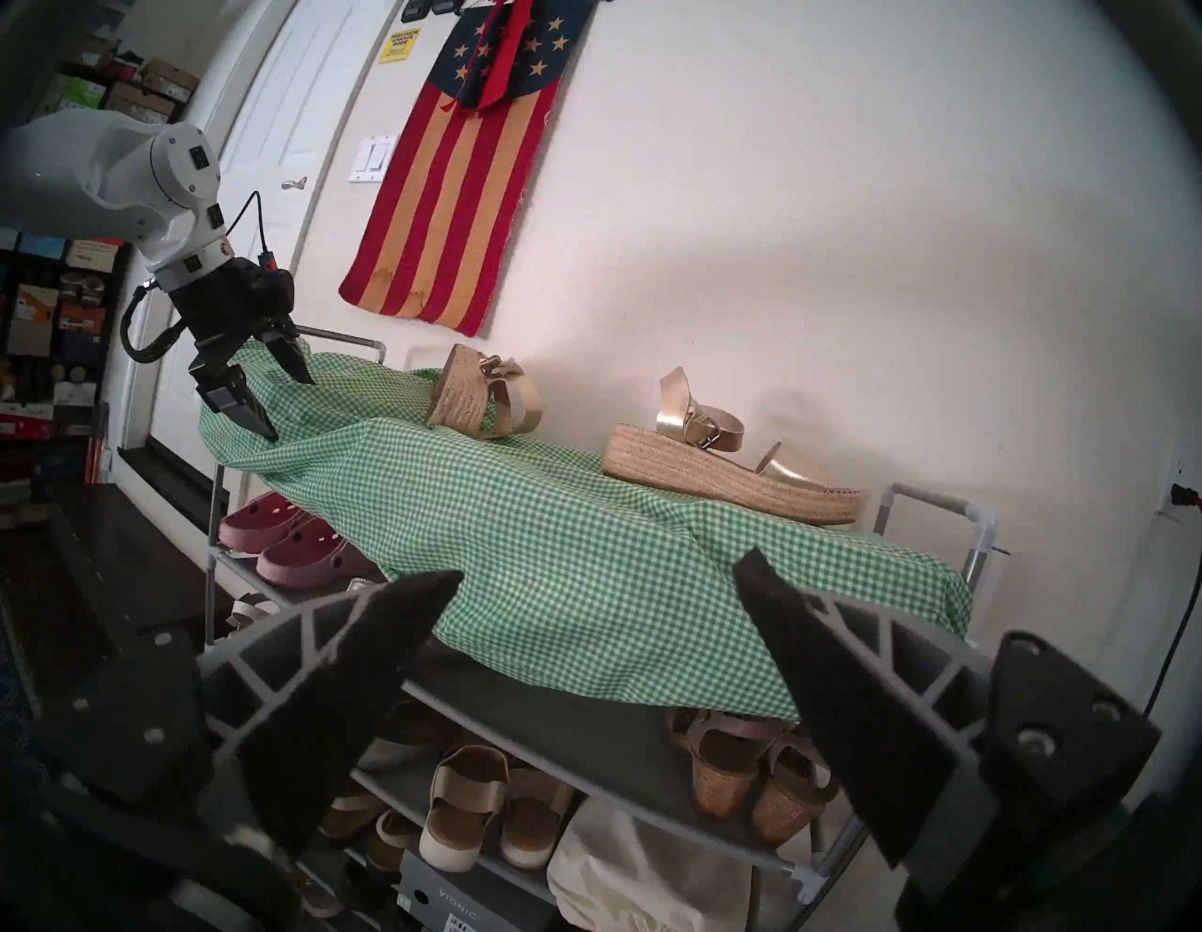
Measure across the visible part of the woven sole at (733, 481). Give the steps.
Actual span ~ 24.2 cm
Opposite edges: (607, 447), (857, 515)
Apparent span = sqrt((857 - 607)**2 + (515 - 447)**2) = 259 px
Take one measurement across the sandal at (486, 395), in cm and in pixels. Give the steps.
Actual span ~ 12.8 cm
Opposite edges: (437, 382), (541, 410)
Apparent span = sqrt((541 - 437)**2 + (410 - 382)**2) = 108 px
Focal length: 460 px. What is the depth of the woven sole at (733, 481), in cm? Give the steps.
Distance from the camera = focal length * actual span / apparent span = 460 * 24.2 / 259 = 43.0 cm
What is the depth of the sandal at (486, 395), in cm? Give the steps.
Distance from the camera = focal length * actual span / apparent span = 460 * 12.8 / 108 = 54.5 cm
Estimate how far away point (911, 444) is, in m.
0.569
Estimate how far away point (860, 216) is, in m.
0.591
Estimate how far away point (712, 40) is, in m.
0.660
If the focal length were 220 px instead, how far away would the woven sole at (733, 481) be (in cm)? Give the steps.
Distance from the camera = focal length * actual span / apparent span = 220 * 24.2 / 259 = 20.6 cm
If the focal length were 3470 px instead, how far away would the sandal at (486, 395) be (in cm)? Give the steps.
Distance from the camera = focal length * actual span / apparent span = 3470 * 12.8 / 108 = 411.3 cm
